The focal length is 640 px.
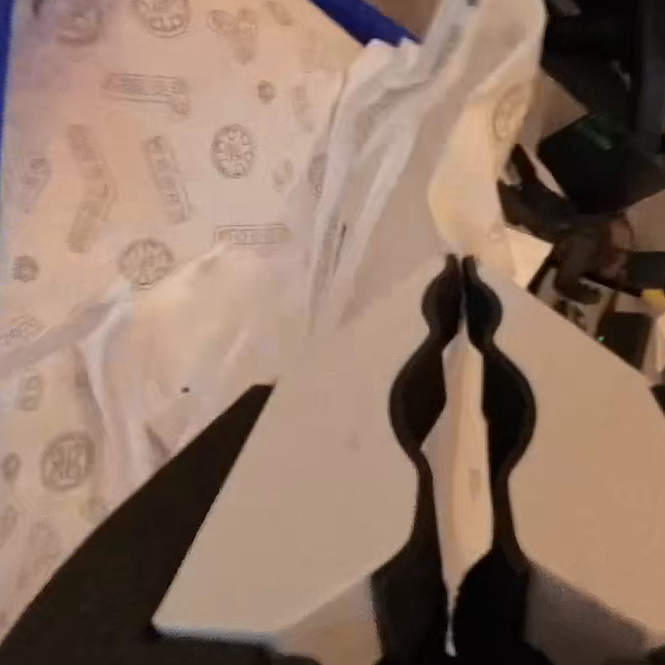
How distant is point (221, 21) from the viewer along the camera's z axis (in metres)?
0.24

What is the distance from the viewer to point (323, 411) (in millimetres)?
93

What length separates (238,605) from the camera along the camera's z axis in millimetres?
70

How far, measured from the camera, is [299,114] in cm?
24.6

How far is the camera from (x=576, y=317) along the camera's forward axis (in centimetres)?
62.7

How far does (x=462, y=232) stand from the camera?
13.5cm

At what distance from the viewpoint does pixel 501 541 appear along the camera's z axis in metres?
0.07

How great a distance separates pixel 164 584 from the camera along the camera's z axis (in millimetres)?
74
